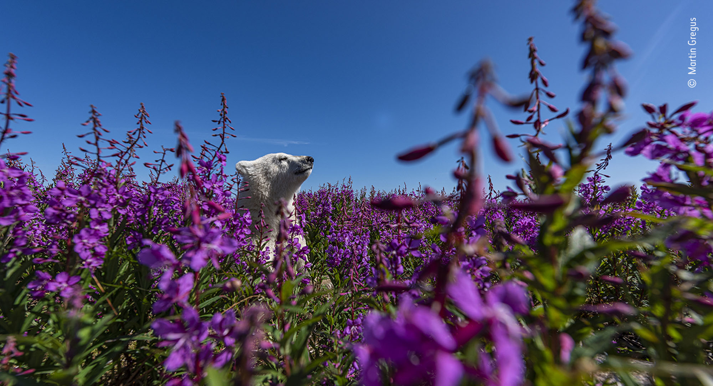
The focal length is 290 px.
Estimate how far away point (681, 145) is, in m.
0.167
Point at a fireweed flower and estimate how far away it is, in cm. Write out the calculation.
Location: (204, 245)
Edges: (174, 238), (236, 248)
Size in the image = sqrt((236 - 174)**2 + (248 - 238)**2) = 63 px
Physical size ~ 3.1 cm
Distance = focal length * physical size / size in the image = 290 * 3.1 / 63 = 14.3 cm
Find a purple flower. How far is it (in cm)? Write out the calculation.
Location: (181, 339)
Edges: (177, 369), (186, 308)
Size in the image = sqrt((186 - 177)**2 + (369 - 308)**2) = 62 px
Physical size ~ 2.8 cm
Distance = focal length * physical size / size in the image = 290 * 2.8 / 62 = 13.1 cm
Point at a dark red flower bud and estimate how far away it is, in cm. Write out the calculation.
Location: (540, 204)
Edges: (509, 206), (564, 201)
Size in the image = sqrt((564 - 509)**2 + (206 - 201)**2) = 55 px
Physical size ~ 1.7 cm
Distance = focal length * physical size / size in the image = 290 * 1.7 / 55 = 9.0 cm
